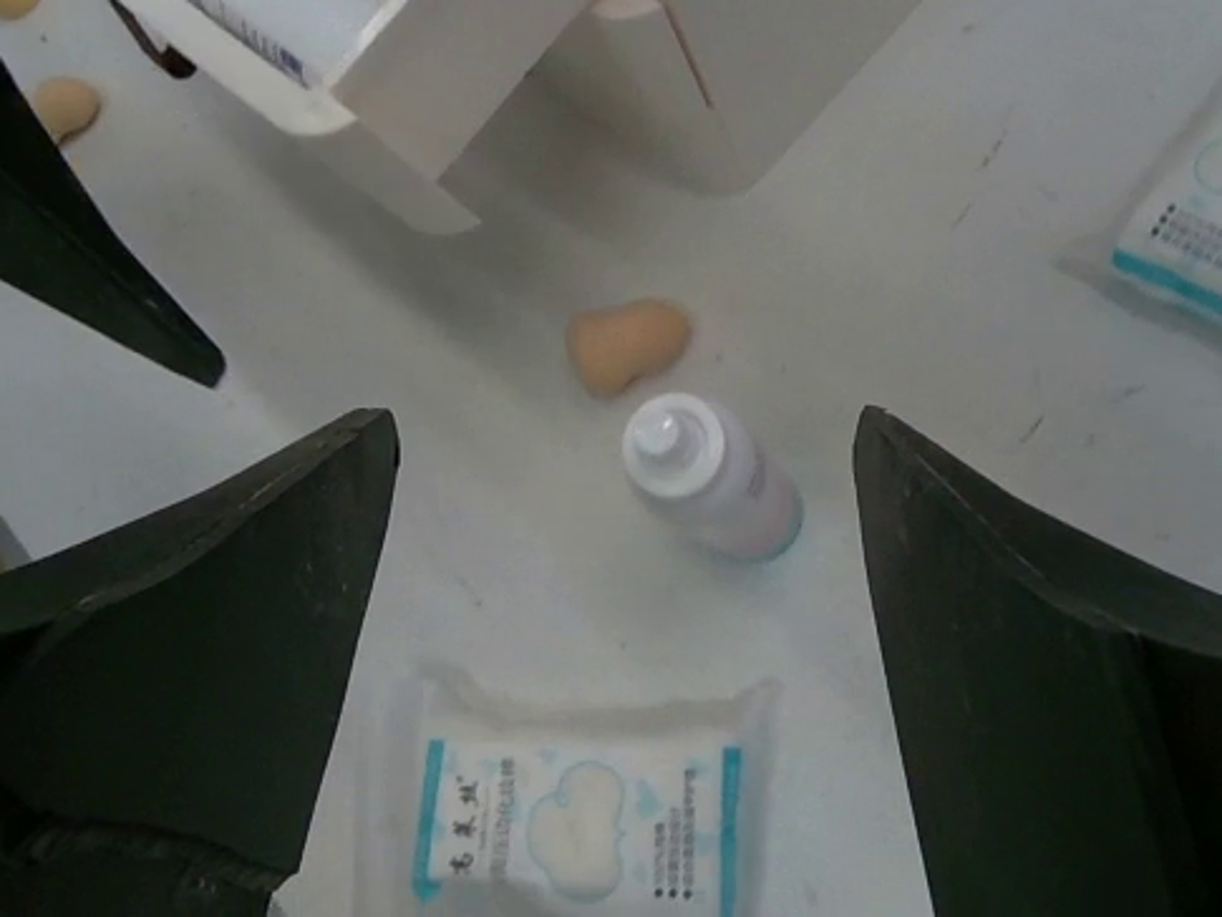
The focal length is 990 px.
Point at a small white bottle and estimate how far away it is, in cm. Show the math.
Location: (696, 464)
Edges: (670, 522), (754, 438)
Apparent size = √((754 - 670)² + (522 - 438)²) = 119 px
Real size ≈ 3.9 cm
Distance = focal length × real size / apparent size = 990 × 3.9 / 119 = 32.4 cm
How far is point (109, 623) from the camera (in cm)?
7.5
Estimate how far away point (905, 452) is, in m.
0.125
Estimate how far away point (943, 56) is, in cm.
48.3
